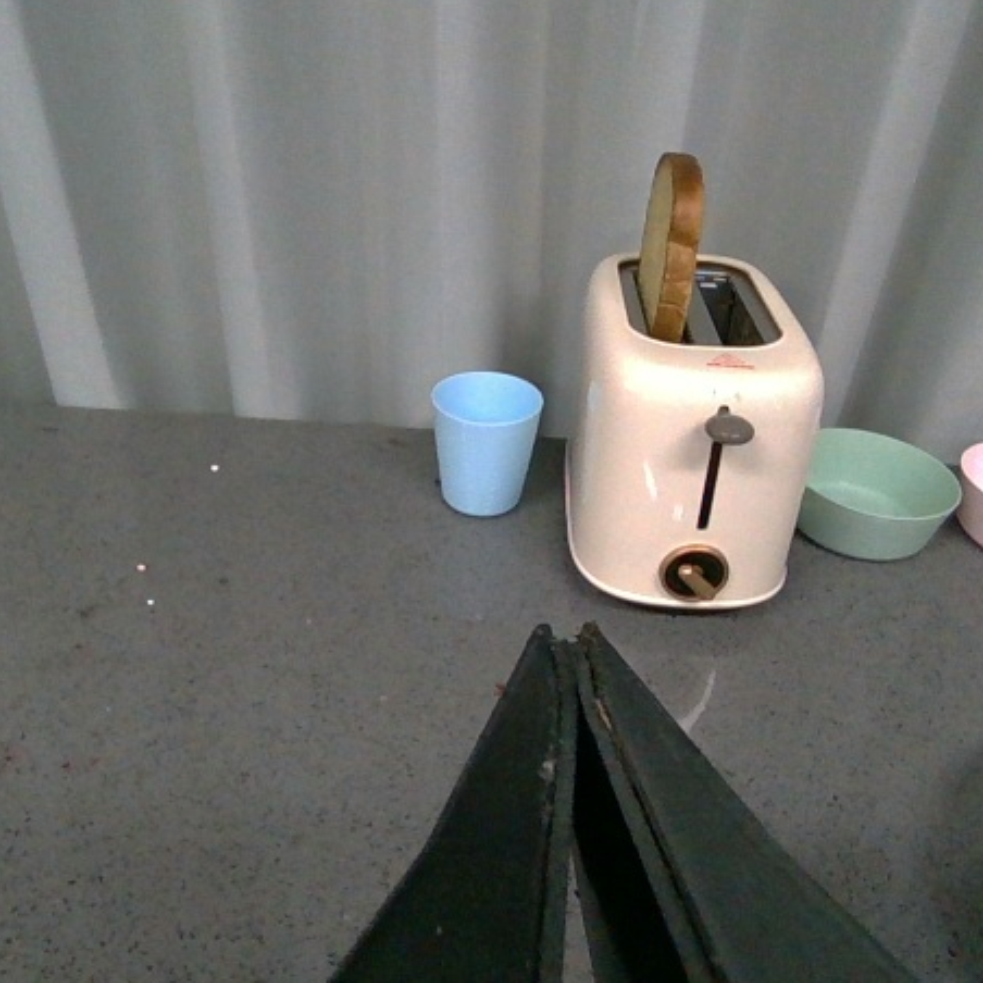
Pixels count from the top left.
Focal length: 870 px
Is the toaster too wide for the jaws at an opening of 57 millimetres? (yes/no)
Yes.
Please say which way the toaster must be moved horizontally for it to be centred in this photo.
Left.
